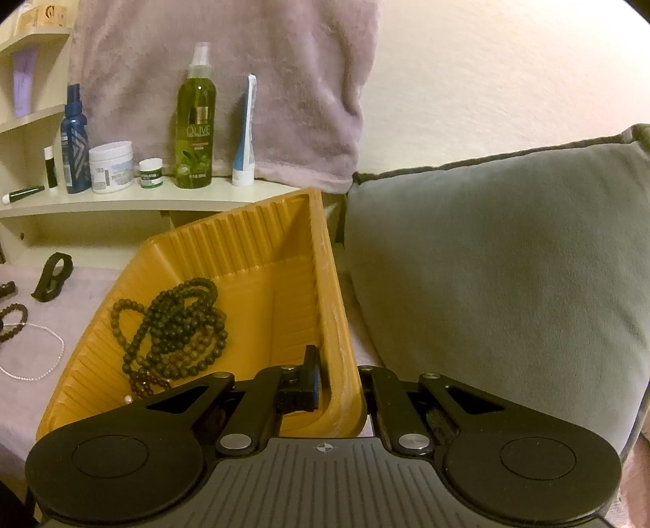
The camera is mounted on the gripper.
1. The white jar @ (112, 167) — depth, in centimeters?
about 28.0 cm
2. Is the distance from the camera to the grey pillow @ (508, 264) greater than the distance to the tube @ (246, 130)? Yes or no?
no
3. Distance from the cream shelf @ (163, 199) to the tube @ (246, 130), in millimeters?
about 124 mm
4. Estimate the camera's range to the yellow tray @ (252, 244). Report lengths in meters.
about 0.315 m
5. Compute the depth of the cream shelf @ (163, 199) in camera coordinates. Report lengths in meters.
about 0.298 m
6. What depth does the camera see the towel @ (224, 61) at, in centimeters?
about 27.7 cm
